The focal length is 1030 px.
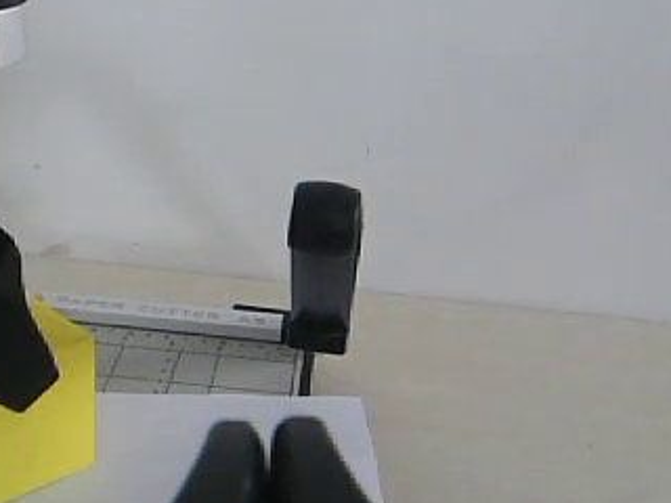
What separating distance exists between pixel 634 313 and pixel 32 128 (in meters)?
0.415

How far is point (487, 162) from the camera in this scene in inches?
25.92

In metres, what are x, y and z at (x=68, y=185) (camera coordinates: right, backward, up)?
(-0.180, -0.686, 0.044)

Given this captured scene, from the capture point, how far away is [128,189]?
0.684 metres

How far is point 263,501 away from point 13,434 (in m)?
0.333

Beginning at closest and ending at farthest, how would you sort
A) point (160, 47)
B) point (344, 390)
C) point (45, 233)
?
point (344, 390)
point (160, 47)
point (45, 233)

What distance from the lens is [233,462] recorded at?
10.3 cm

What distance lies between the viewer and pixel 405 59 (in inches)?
24.88

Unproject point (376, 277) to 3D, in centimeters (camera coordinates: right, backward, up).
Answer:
(2.7, -70.0, -1.8)

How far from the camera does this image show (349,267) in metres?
0.277

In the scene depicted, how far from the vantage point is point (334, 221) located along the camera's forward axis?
261mm

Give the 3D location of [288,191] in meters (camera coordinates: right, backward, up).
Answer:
(-0.031, -0.677, 0.039)

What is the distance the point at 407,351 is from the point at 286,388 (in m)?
0.137

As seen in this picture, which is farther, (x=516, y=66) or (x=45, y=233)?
(x=45, y=233)

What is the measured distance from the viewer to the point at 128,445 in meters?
0.458

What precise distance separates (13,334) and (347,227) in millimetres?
171

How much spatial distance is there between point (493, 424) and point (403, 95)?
0.209 m

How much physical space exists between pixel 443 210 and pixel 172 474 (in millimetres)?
297

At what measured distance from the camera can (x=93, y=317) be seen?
1.818 feet

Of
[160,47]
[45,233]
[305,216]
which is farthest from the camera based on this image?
[45,233]

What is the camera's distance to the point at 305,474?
0.101m

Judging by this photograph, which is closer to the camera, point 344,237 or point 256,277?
point 344,237

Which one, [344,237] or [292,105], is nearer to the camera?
[344,237]
